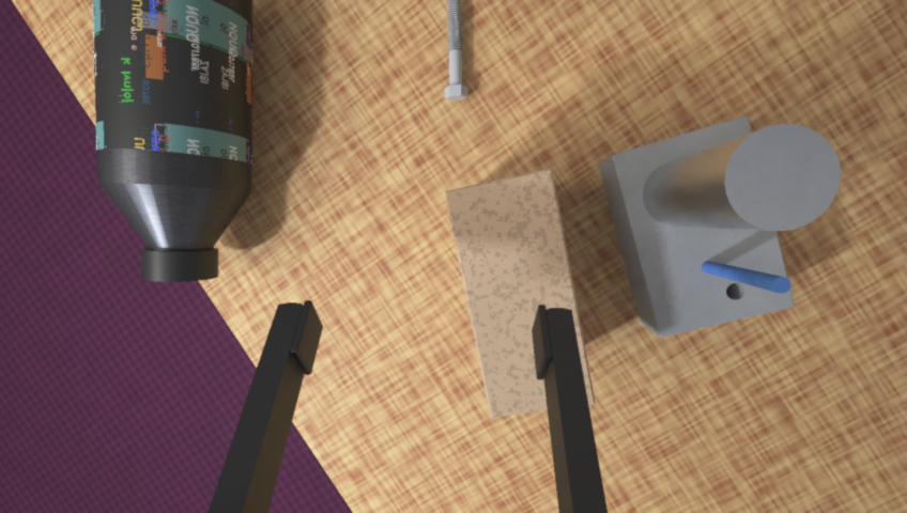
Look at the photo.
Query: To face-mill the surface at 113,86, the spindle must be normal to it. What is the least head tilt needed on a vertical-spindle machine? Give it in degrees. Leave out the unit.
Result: 8
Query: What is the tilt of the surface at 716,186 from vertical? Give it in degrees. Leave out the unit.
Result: 0
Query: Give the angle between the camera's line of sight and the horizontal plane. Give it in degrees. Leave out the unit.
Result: 81
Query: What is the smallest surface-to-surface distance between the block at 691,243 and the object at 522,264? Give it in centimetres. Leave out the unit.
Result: 2.7
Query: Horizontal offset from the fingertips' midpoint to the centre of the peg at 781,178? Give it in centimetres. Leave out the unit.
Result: 9.6
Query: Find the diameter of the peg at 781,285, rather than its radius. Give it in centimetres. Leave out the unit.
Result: 0.5
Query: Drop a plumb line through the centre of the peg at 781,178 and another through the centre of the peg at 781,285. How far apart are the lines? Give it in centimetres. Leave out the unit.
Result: 3.1
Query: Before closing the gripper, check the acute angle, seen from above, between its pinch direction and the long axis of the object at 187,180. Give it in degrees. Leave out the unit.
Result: 88
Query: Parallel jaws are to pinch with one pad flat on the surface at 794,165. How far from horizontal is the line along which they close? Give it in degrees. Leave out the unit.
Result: 90
